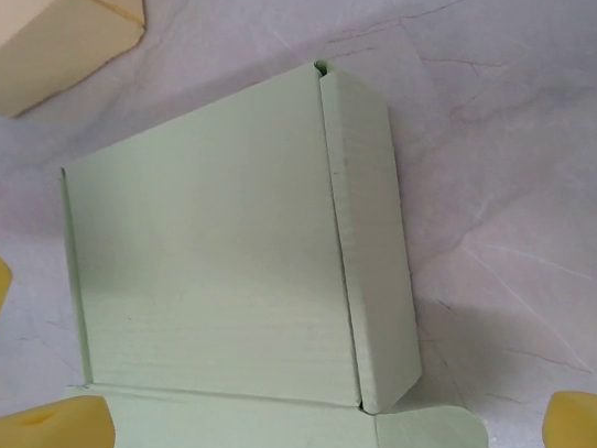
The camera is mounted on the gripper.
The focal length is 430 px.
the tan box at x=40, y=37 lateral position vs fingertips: Left: 0.14 m.
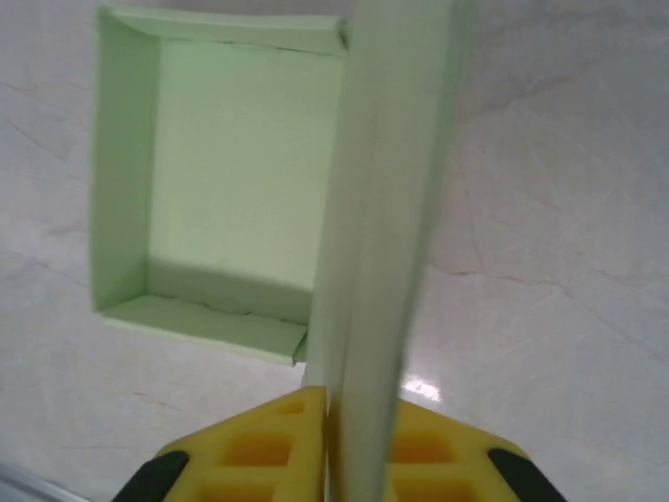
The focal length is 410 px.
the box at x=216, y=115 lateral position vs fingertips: Left: 0.06 m.
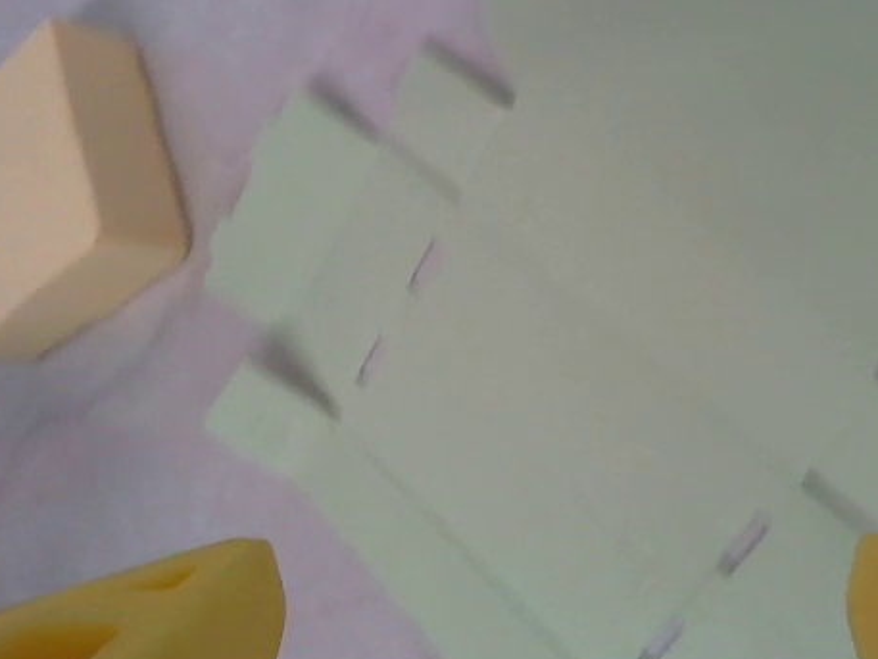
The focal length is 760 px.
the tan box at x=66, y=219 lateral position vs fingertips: Left: 0.21 m.
